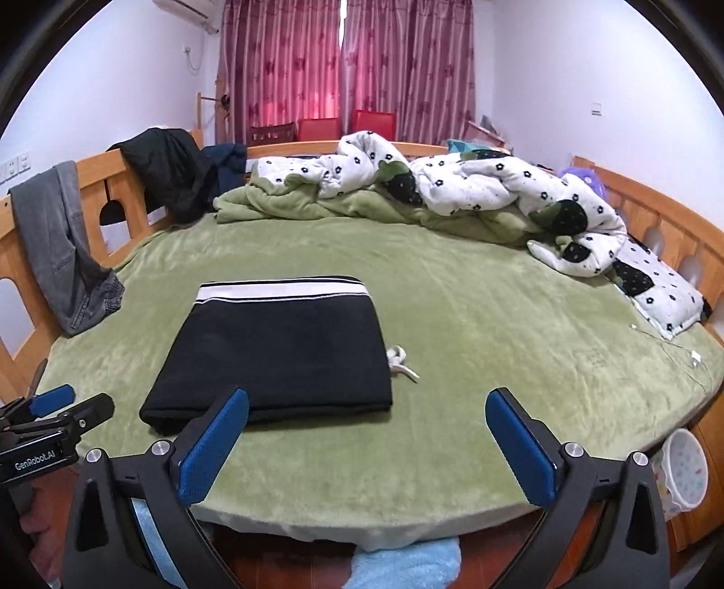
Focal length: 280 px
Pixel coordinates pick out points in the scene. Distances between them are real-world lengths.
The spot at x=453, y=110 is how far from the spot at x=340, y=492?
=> Close to 284 cm.
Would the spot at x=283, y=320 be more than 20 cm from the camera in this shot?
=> yes
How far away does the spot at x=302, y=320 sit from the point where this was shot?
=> I'd estimate 40 cm.
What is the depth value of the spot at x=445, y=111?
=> It's about 204 cm away.
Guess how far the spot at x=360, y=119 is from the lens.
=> The spot at x=360, y=119 sits about 194 cm away.
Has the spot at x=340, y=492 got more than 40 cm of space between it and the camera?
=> no
